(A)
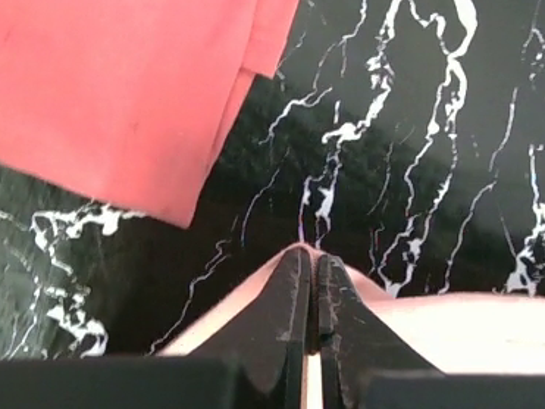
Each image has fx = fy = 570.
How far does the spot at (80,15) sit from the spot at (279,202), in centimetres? I'd say 12.5 cm.
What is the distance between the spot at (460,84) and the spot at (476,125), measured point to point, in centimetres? About 2.7 cm.
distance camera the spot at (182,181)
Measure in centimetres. That's 26.4 cm.
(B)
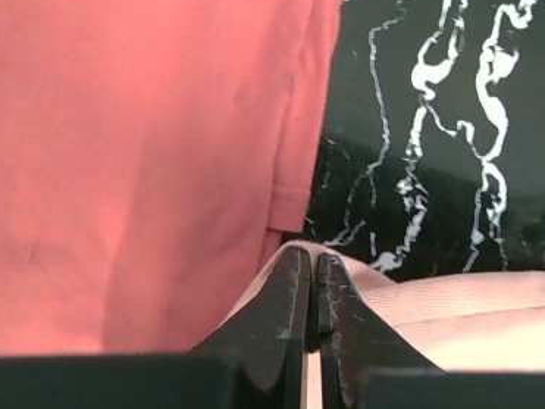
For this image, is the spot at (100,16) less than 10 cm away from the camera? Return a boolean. false
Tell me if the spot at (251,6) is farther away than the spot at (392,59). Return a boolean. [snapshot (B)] false
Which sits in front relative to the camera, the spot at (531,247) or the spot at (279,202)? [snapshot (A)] The spot at (279,202) is nearer the lens.
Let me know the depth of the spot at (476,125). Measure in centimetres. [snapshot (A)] It's roughly 33.5 cm from the lens.
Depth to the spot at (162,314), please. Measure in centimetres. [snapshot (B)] Looks like 24.3 cm.
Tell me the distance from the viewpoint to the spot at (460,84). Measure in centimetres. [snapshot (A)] Maybe 32.7 cm.
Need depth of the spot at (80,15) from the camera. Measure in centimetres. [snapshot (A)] Estimated at 23.2 cm.
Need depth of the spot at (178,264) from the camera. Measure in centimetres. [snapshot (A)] Maybe 27.9 cm.
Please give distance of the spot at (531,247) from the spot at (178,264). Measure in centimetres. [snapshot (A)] About 23.1 cm apart.
